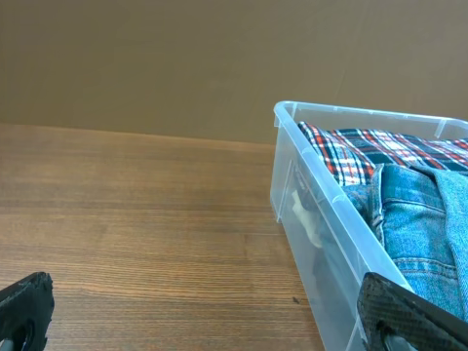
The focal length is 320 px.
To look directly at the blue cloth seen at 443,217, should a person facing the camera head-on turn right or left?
Left.
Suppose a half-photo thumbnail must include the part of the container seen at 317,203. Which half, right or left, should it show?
Right.
